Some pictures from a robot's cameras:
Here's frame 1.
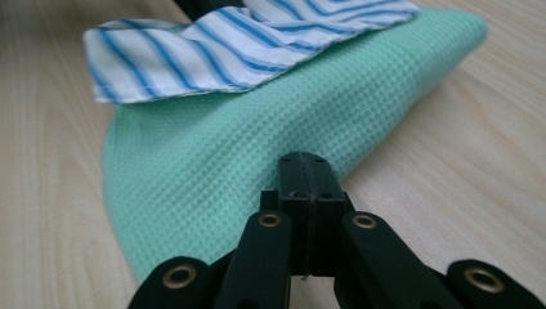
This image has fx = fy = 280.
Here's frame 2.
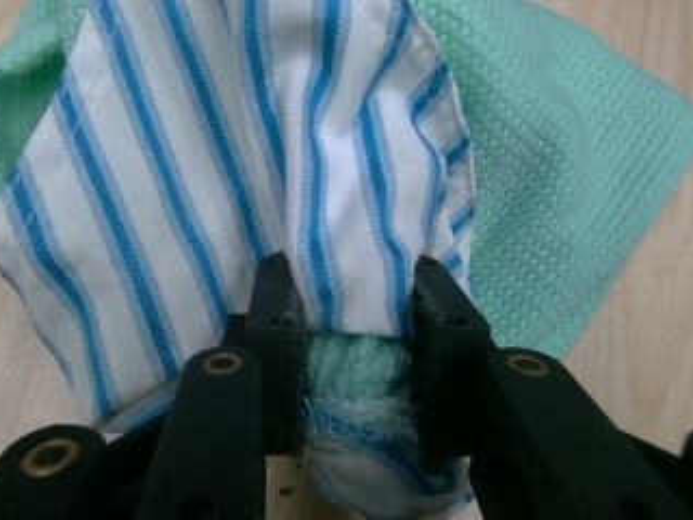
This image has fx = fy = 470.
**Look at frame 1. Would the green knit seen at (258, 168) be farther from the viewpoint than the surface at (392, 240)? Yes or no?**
yes

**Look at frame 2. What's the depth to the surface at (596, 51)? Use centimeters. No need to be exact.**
Relative to the camera, the surface at (596, 51) sits at a depth of 12 cm.

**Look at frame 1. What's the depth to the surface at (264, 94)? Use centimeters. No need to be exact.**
The z-distance from the camera to the surface at (264, 94) is 9 cm.

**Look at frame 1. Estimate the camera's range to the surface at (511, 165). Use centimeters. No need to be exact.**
The distance from the camera to the surface at (511, 165) comes out to 12 cm.

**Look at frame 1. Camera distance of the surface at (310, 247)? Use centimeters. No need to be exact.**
The depth of the surface at (310, 247) is 7 cm.

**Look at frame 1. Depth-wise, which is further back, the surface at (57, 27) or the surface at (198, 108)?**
Of the pair the surface at (57, 27) and the surface at (198, 108), the one farther out is the surface at (57, 27).

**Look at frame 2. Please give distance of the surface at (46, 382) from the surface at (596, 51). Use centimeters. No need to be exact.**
The distance from the surface at (46, 382) to the surface at (596, 51) is 15 cm.

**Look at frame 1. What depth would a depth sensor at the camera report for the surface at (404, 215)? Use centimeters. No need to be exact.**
Measured from the camera, the surface at (404, 215) is 11 cm away.

